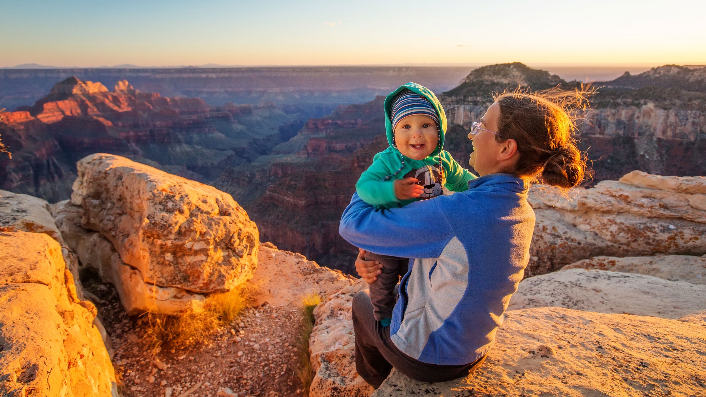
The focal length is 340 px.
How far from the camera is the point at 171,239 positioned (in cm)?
389

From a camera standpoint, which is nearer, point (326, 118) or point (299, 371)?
point (299, 371)

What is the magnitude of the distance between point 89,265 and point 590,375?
5.34 metres

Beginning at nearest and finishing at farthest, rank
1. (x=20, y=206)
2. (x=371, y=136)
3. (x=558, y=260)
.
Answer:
(x=20, y=206), (x=558, y=260), (x=371, y=136)

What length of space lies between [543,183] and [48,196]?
50606mm

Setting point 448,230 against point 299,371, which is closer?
point 448,230

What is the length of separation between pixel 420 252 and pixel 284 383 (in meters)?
2.46

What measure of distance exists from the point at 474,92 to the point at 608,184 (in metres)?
28.6

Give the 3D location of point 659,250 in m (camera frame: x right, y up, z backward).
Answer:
(4.04, -0.69, -4.46)

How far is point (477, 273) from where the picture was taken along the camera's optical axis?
1.35m

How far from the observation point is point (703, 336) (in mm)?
1962

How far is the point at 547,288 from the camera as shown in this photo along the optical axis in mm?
3471

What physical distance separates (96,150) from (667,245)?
64.2 m

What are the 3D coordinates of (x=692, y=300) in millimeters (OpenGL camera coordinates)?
(2869, -860, -2865)

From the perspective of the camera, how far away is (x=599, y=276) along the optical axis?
358 centimetres

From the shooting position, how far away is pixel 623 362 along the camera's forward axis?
171 centimetres

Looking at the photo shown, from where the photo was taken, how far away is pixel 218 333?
375 cm

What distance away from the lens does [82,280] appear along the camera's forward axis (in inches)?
166

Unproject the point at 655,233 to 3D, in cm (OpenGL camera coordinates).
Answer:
(405, -47, -454)

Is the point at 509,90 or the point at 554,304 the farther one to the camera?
the point at 554,304

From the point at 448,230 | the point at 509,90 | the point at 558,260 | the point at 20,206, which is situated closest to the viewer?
the point at 448,230

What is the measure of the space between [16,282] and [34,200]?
2715 millimetres

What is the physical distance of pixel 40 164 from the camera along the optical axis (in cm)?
3938
